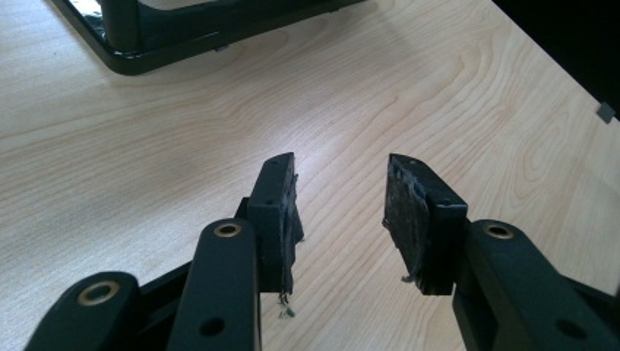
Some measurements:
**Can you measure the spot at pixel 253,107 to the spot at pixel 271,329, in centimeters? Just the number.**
13.0

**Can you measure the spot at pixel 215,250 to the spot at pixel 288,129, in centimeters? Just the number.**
14.8

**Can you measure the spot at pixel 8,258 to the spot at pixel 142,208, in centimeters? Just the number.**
5.0

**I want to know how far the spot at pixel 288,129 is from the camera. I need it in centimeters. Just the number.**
20.6

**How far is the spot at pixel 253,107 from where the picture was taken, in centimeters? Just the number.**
20.4

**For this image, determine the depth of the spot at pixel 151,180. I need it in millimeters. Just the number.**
158

